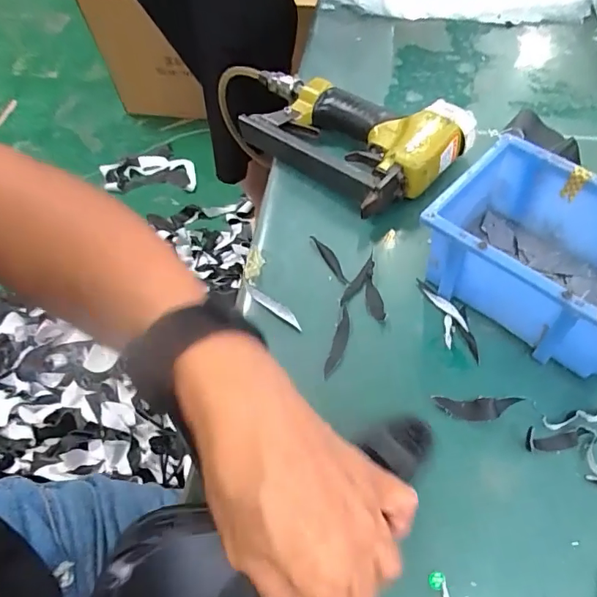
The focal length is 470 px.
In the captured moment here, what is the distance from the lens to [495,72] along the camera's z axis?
0.55 m

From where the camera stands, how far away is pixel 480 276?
1.102 ft

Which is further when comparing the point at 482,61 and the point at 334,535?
the point at 482,61

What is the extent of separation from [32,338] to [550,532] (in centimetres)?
123.2

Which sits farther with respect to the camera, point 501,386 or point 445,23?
point 445,23

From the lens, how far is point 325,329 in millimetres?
375

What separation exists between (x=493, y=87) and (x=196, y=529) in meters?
0.54

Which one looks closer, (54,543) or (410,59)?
(54,543)

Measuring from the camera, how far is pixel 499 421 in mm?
312

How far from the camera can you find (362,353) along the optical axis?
0.36 m

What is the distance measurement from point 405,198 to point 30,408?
1.01 m

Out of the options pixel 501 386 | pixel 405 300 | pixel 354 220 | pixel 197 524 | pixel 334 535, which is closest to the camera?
pixel 334 535

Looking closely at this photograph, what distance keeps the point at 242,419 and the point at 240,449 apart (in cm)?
1.2

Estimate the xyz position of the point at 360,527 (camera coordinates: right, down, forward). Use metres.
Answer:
(0.027, 0.099, 0.194)

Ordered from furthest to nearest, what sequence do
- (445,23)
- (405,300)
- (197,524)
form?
(445,23), (405,300), (197,524)

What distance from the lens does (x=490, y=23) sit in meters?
0.63

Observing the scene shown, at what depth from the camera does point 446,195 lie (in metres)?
0.34

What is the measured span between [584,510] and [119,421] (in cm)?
97.6

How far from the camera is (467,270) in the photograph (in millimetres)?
343

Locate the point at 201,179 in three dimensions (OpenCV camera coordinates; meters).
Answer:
(-0.310, -0.386, 1.656)

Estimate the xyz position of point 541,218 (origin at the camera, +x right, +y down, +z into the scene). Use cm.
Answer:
(21.2, -6.9, 39.4)

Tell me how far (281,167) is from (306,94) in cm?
8.7

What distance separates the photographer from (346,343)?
36.7cm
